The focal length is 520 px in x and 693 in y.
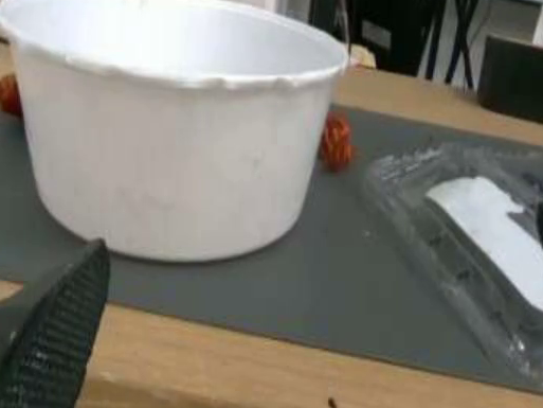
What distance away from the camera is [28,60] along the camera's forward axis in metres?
0.275

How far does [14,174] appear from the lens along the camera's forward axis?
0.366 m

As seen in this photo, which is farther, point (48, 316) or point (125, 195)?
point (125, 195)

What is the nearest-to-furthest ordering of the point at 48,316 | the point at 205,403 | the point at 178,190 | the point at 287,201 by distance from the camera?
the point at 48,316
the point at 205,403
the point at 178,190
the point at 287,201

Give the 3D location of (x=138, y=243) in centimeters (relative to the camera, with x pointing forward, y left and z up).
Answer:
(29.7, 7.7, -1.7)

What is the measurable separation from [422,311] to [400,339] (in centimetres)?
3.2

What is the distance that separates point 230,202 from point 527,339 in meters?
0.175

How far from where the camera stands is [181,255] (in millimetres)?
301

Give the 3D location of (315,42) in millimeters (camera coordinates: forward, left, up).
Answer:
(397, -35, 94)

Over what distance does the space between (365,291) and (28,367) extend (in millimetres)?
248

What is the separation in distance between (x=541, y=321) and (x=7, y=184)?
34.0 cm

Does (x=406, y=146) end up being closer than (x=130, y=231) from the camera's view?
No

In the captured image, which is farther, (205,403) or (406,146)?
(406,146)

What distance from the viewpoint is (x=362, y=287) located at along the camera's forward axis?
314 millimetres

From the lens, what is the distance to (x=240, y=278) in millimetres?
305

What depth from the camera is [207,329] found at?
269 mm

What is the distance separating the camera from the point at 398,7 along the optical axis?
2532mm

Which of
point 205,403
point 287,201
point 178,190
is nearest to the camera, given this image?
point 205,403

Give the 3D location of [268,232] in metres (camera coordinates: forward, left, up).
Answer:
(0.324, 0.002, -0.013)

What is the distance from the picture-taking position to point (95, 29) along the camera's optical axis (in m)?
0.395

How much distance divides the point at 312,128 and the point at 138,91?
0.109 meters

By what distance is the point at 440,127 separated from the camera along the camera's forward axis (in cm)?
61.0

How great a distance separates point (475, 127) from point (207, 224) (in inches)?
17.97
